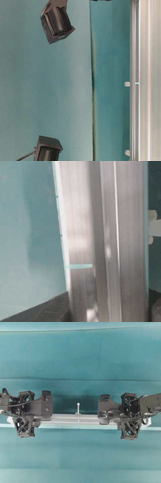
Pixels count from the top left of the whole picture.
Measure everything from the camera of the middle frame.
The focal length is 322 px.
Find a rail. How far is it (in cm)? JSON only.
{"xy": [106, 214], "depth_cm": 11.2}
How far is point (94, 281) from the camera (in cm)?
11.8
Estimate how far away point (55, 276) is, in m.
0.18
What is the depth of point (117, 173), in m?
0.11
